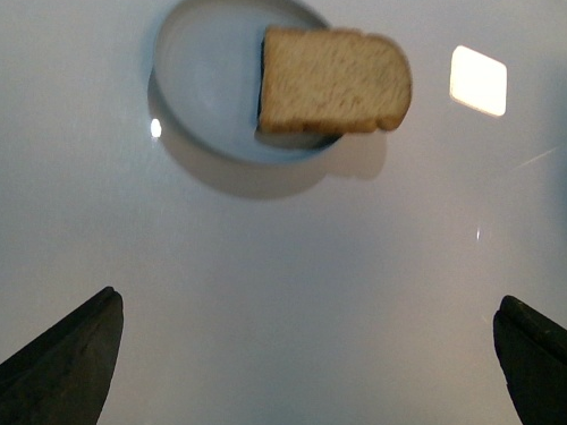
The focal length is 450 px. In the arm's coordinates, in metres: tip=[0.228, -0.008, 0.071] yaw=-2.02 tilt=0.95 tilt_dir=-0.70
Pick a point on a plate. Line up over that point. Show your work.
Plate: pixel (203, 69)
Going straight down, the gripper lands at: (152, 365)
Offset right in the picture ≈ 0.018 m
Offset up in the picture ≈ 0.260 m
Picture right, in the arm's axes = (cos(yaw), sin(yaw)) = (cos(-2.02), sin(-2.02)) = (-0.434, -0.901)
Picture up, in the arm's axes = (-sin(yaw), cos(yaw)) = (0.901, -0.434)
Move = offset right × picture right + offset up × picture up = 0.018 × (-0.434, -0.901) + 0.260 × (0.901, -0.434) = (0.226, -0.129) m
New position = tip + move = (0.228, -0.008) + (0.226, -0.129) = (0.454, -0.137) m
Distance to move = √(0.226² + (-0.129)²) = 0.260 m
Already lined up (within 0.02 m)? 0.260 ≥ 0.02, so no
